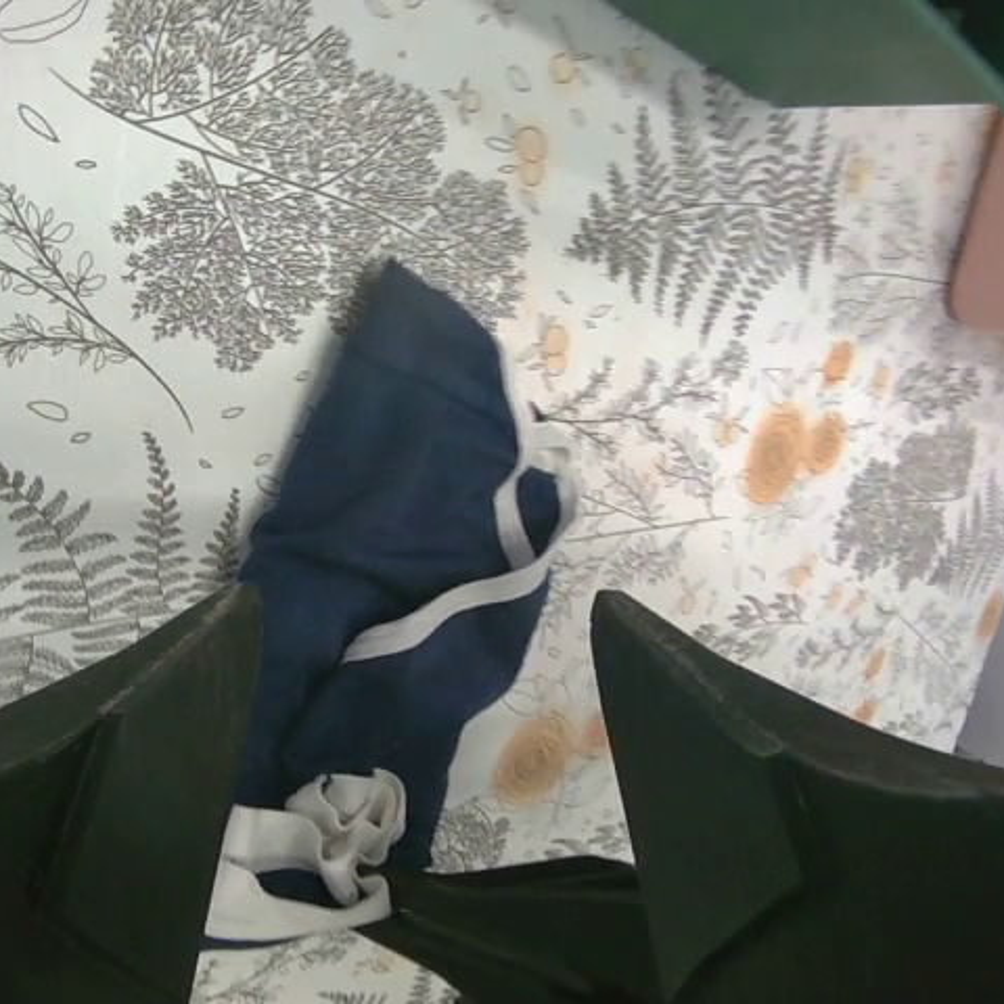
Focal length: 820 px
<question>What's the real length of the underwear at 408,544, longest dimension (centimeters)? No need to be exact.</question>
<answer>18</answer>
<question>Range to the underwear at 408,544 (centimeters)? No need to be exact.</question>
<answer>24</answer>
